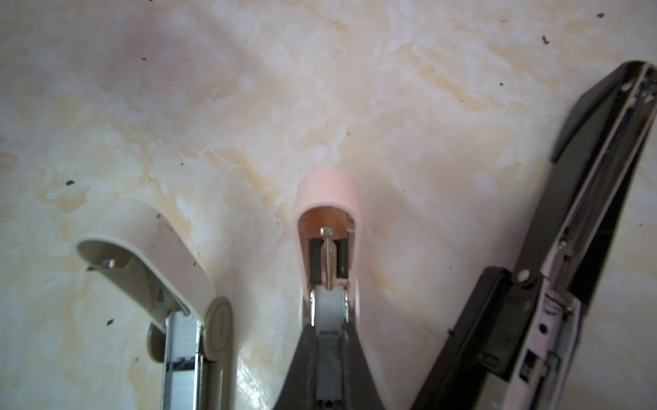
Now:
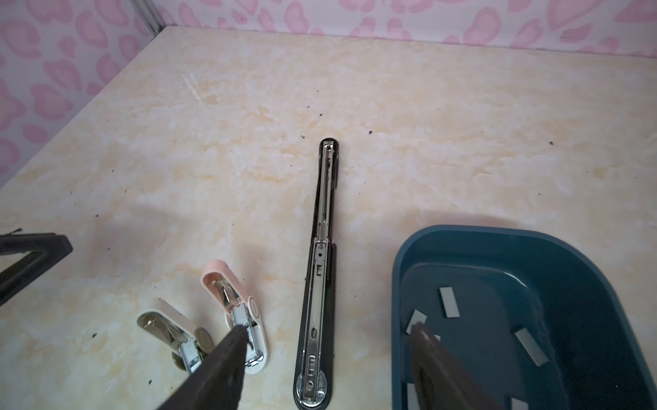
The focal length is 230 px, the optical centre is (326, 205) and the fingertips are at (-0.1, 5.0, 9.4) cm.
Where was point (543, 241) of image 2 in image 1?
out of view
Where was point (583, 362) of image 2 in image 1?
out of view
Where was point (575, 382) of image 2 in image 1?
out of view
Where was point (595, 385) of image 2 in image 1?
out of view
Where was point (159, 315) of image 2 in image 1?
[137, 258]
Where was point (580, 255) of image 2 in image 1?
out of view
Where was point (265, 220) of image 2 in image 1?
[411, 160]
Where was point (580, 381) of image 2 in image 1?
out of view
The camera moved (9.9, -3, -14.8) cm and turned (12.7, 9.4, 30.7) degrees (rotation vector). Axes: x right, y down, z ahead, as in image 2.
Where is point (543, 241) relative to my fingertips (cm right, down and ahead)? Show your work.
Match in image 1: out of view, so can't triangulate
Depth by eye ≈ 19.6 cm
Right of the camera ≈ 18.6 cm
Down from the camera ≈ 2.9 cm
Offset = (right, down, depth) - fingertips = (18.6, 2.9, 19.6) - (-0.1, 5.0, 9.4) = (18.7, -2.1, 10.2) cm
Would the fingertips close on that exact spot? no
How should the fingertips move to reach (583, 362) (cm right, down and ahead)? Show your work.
Match in image 1: out of view, so can't triangulate
Depth by eye ≈ 18.8 cm
Right of the camera ≈ 21.1 cm
Down from the camera ≈ 12.1 cm
Offset = (right, down, depth) - fingertips = (21.1, 12.1, 18.8) - (-0.1, 5.0, 9.4) = (21.2, 7.1, 9.4) cm
Would the fingertips close on that exact spot? no
